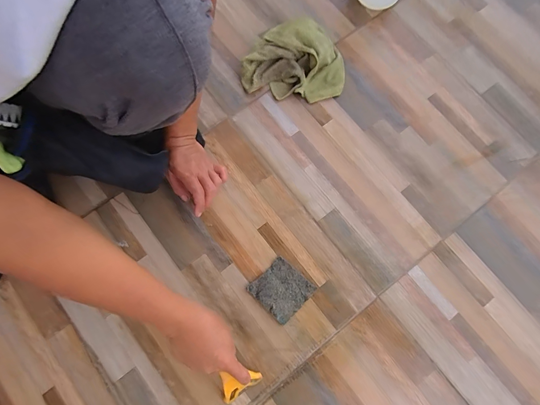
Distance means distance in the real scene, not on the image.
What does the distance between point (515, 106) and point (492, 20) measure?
19.0cm

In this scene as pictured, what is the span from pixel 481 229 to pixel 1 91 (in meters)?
0.641

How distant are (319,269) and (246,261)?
0.121 meters

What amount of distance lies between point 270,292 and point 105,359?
0.869 ft

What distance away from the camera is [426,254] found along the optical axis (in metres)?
0.513

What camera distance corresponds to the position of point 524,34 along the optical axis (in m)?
0.626

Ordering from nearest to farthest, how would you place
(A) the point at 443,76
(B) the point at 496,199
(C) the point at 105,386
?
(C) the point at 105,386, (B) the point at 496,199, (A) the point at 443,76

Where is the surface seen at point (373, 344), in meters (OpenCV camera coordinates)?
(0.160, 0.221, 0.478)

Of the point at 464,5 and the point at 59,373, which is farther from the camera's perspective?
the point at 464,5

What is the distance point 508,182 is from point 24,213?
0.695 metres

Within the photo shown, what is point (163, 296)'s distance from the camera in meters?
0.351

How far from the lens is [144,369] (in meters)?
0.452

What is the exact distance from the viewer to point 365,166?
1.811 feet

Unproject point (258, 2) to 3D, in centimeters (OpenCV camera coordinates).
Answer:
(-2.3, -39.9, 64.4)

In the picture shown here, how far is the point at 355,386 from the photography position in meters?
0.459

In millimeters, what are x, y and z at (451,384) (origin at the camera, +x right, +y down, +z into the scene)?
(275, 277, 464)

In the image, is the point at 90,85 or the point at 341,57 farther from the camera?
the point at 341,57

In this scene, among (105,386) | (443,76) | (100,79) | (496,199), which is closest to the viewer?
(100,79)

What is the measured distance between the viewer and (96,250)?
319 millimetres

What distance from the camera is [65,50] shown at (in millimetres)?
218

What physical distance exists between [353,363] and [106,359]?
374mm

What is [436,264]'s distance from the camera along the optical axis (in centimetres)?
50.9

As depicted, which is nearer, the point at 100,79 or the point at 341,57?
the point at 100,79
